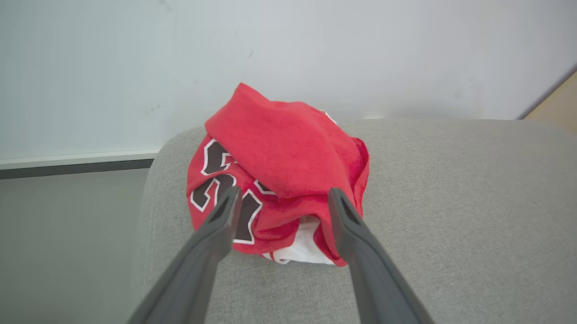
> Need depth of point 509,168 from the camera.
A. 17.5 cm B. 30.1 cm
B.
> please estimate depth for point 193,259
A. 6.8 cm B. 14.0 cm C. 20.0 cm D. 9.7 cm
A.
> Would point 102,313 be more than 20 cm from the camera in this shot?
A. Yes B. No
A.
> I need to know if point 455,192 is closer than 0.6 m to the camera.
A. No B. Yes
B.
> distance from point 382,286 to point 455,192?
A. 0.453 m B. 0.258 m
B.
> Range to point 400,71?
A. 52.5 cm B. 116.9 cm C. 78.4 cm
A.
